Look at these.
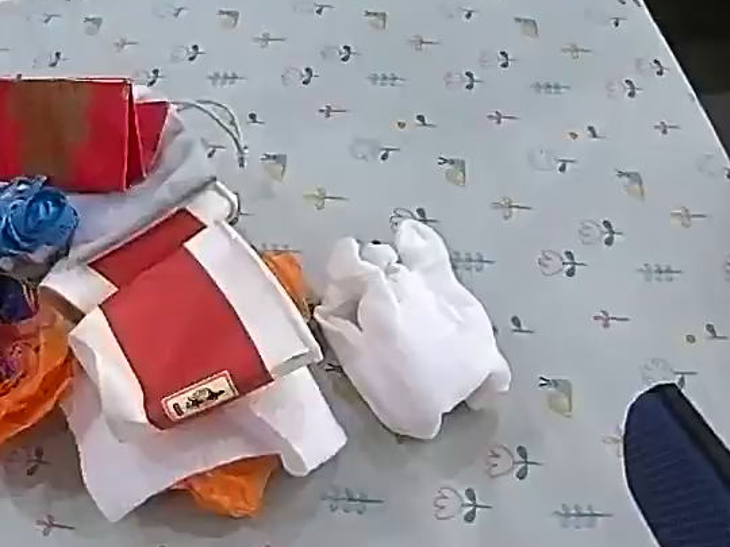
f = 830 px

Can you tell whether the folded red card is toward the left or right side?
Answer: left
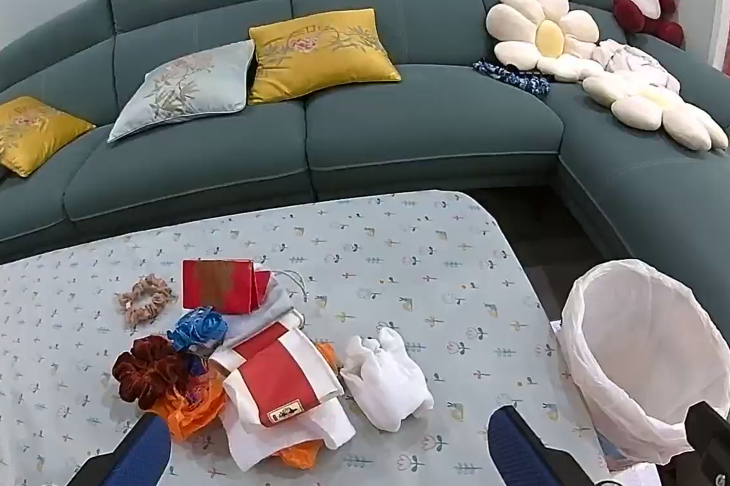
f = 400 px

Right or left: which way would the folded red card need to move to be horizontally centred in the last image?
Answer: right
